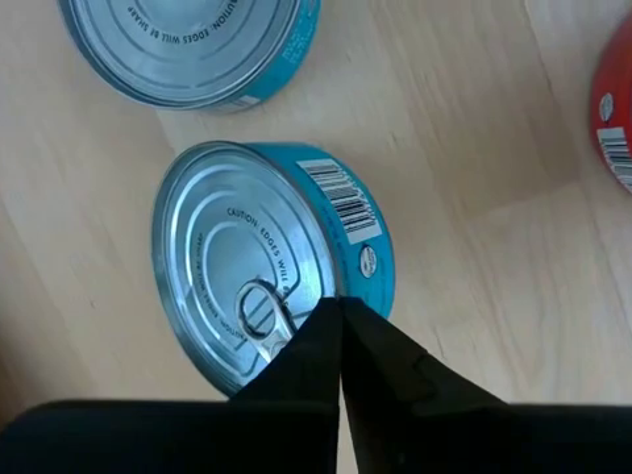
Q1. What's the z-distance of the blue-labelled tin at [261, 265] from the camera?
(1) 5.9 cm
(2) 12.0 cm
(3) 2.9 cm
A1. 2

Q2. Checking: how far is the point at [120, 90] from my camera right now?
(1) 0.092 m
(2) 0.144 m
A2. 2

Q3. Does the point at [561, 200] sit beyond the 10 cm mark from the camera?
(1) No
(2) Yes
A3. 2

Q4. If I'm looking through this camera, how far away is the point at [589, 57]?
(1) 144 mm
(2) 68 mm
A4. 1

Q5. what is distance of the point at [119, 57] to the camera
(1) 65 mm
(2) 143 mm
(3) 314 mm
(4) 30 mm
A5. 2

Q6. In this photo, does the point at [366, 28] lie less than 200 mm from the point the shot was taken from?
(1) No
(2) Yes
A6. 2

